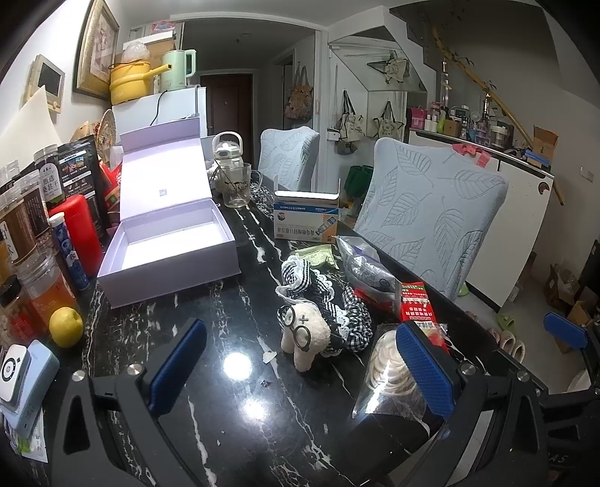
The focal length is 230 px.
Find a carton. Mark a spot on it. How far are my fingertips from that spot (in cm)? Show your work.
Where the fingertips would meet: pixel (298, 313), depth ≈ 13.1 cm
Carton: pixel (306, 219), depth ≈ 40.9 cm
Ahead = object depth - fingertip depth = 40.9 - 13.1 = 27.8 cm
Right of the fingertips ≈ 1.4 cm
Down from the fingertips ≈ -9.4 cm
Distance = √(ahead² + right² + down²) = √(27.8² + 1.4² + (-9.4)²) = 29.4 cm
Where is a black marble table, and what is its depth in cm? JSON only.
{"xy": [240, 405], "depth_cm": 17.2}
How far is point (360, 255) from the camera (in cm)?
27.5
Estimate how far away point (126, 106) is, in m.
0.705
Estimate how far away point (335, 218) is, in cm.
40.0
